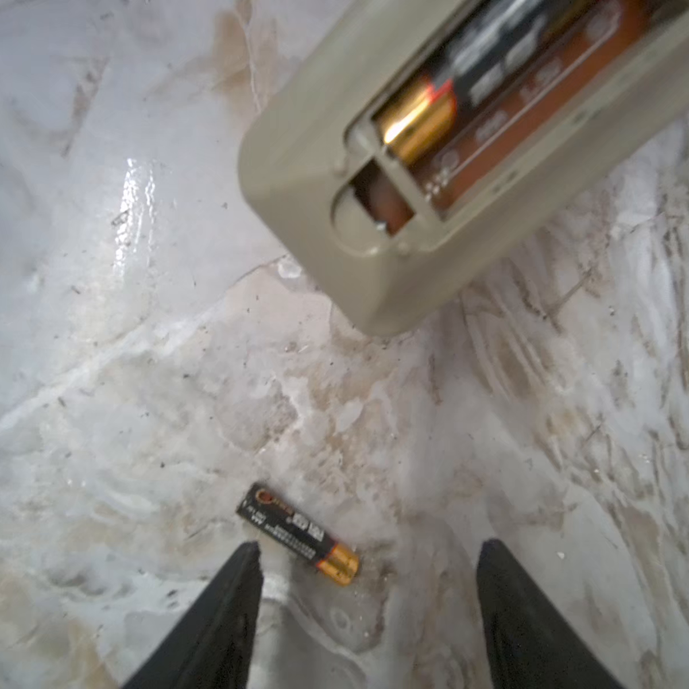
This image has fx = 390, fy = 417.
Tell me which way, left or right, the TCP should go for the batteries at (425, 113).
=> Right
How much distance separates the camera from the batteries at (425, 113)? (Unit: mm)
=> 65 mm
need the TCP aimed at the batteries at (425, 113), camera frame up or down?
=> Up
